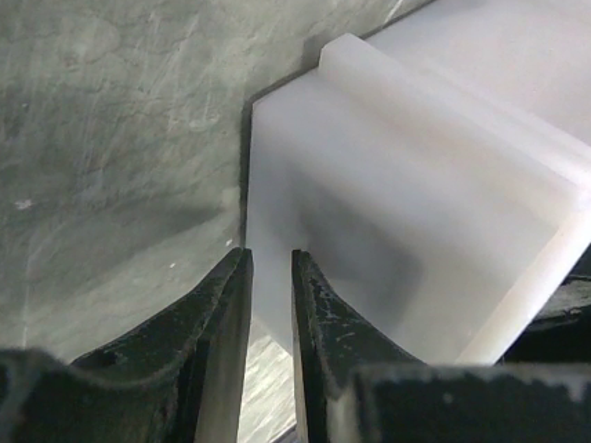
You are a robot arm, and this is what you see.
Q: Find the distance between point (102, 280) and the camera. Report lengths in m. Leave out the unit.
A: 0.137
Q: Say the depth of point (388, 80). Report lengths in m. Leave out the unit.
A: 0.129
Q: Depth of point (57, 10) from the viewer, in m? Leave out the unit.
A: 0.083
